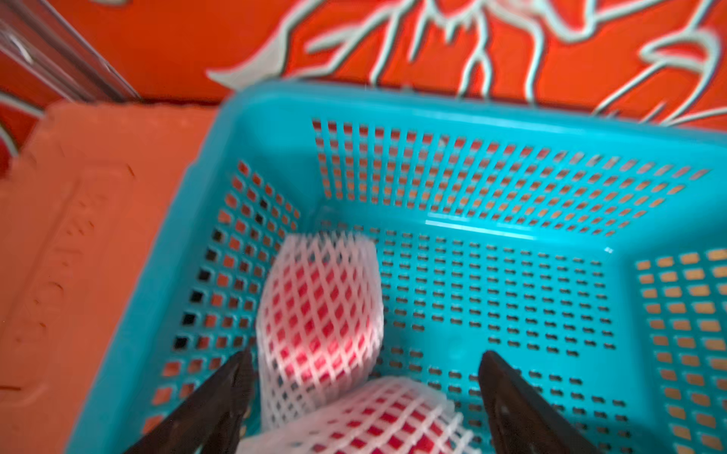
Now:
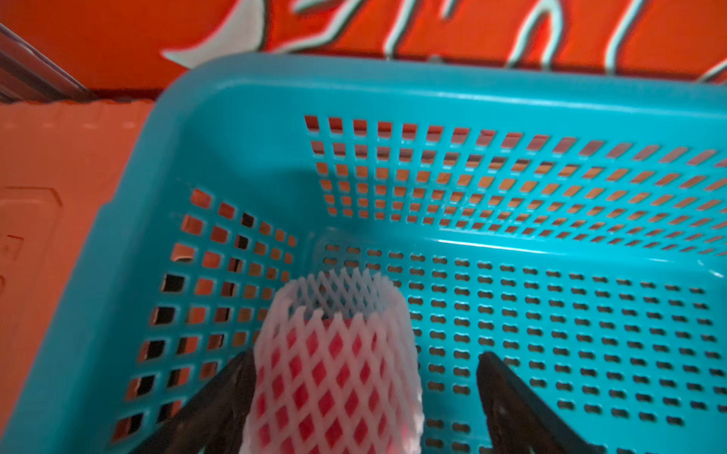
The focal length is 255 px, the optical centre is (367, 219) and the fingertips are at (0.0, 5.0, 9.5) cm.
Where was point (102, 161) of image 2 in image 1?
[163, 149]
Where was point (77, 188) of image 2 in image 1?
[145, 166]
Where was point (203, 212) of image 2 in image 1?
[238, 192]
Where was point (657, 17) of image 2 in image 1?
[554, 66]
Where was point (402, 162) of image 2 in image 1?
[391, 157]
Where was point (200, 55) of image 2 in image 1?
[235, 76]
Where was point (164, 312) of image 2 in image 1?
[210, 253]
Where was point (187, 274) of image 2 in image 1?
[225, 231]
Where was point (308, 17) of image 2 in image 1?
[316, 55]
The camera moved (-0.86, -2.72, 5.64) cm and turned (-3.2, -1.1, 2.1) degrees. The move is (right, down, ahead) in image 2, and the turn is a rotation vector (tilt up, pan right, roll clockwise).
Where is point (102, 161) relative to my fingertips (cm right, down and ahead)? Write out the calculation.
In image 1: (163, 149)
Lens distortion: small
With the camera's turn undone = (163, 149) rotated by (3.2, 1.1, -2.1) degrees = (165, 142)
Disparity in x = 165 - 102 = 63 px
Pixels from centre = 165 - 367 = -202 px
Depth = (focal length * move right - pixels from centre * move ahead) / disparity = (255 * (-0.86) - (-202) * 5.64) / 63 = (-219.3 - (-1139.28)) / 63 = 919.98 / 63 = 14.6 cm
Right of the camera: about -15.3 cm
Down from the camera: about -3.1 cm
From the fingertips = (right, down, depth) - fingertips = (-15.3, -3.1, 14.6) - (0.0, 5.0, 9.5) = (-15.3, -8.1, 5.1) cm
Between the fingers? no
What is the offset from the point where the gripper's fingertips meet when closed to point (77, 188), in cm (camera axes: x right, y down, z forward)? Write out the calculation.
In image 1: (145, 166)
Lens distortion: small
With the camera's turn undone = (145, 166) rotated by (3.2, 1.1, -2.1) degrees = (149, 160)
Disparity in x = 149 - 77 = 72 px
Pixels from centre = 149 - 367 = -218 px
Depth = (focal length * move right - pixels from centre * move ahead) / disparity = (255 * (-0.86) - (-218) * 5.64) / 72 = (-219.3 - (-1229.52)) / 72 = 1010.22 / 72 = 14.0 cm
Right of the camera = (x - centre x) * depth / focal length = (77 - 367) * 14.0 / 255 = -15.9 cm
Down from the camera = (y - centre y) * depth / focal length = (188 - 219) * 14.0 / 255 = -1.7 cm
From the fingertips = (right, down, depth) - fingertips = (-15.9, -1.7, 14.0) - (0.0, 5.0, 9.5) = (-15.9, -6.7, 4.5) cm
Between the fingers? no
